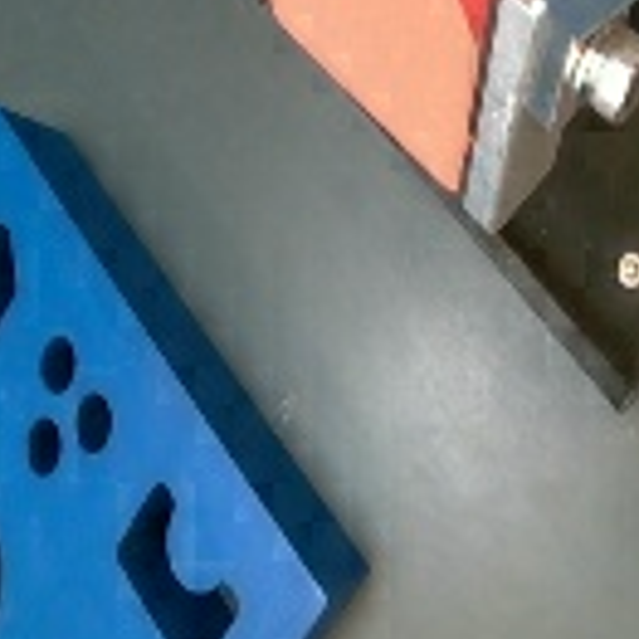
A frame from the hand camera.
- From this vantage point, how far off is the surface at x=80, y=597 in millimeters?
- 322 millimetres.
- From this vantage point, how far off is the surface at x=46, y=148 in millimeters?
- 364 millimetres.
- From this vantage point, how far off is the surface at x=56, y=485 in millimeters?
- 328 millimetres.
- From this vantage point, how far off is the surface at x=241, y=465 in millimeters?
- 300 millimetres.
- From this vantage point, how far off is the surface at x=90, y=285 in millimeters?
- 327 millimetres.
